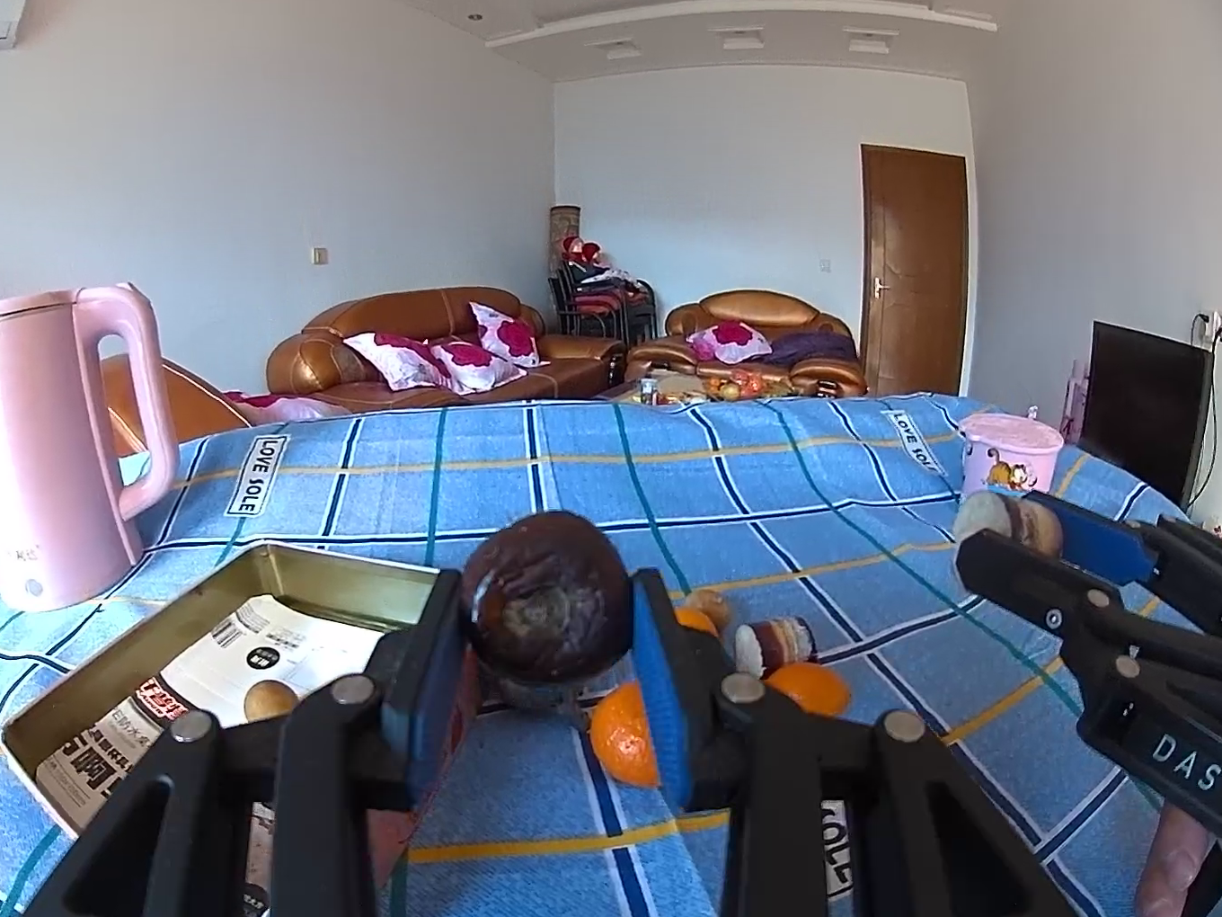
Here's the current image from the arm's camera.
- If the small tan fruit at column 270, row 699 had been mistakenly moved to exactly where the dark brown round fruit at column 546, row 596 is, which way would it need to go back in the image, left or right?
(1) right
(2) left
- (2)
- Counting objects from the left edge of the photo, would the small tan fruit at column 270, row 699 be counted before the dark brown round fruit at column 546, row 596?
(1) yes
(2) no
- (1)
